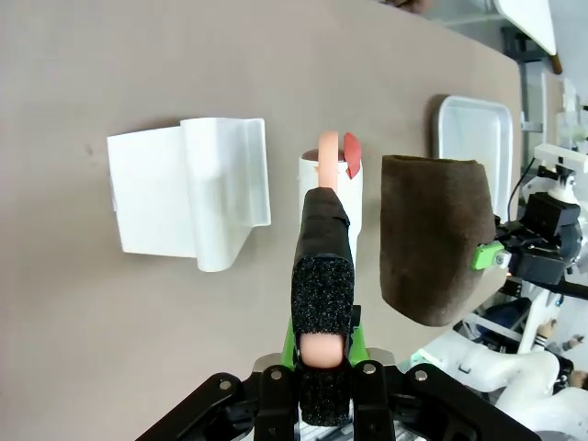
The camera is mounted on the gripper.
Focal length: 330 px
Measured in 3D, the distance from the surface at (x=129, y=371) to the surface at (x=413, y=423) is 31.0 cm.
The picture puts the surface at (x=179, y=390) at a depth of 33.4 cm.
The surface at (x=88, y=77) is at a depth of 22.5 cm.
As the crow flies, the surface at (x=88, y=77) to the surface at (x=357, y=98) is 29.9 cm.
From the viewpoint, the surface at (x=452, y=137) is farther than the surface at (x=357, y=98) by approximately 12.5 cm.
